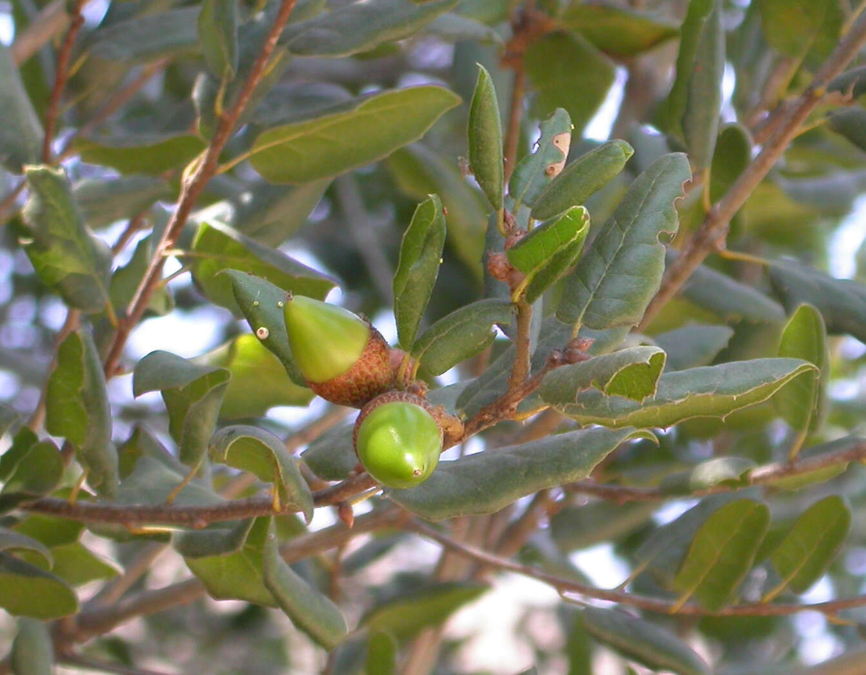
For point 241,456 versus the green leaf seen at 689,395, the deeper object is point 241,456.
Of point 479,321 and point 355,25, the more remote from the camera is point 355,25.
The z-distance from the camera to point 493,150 is twenty-six centimetres.
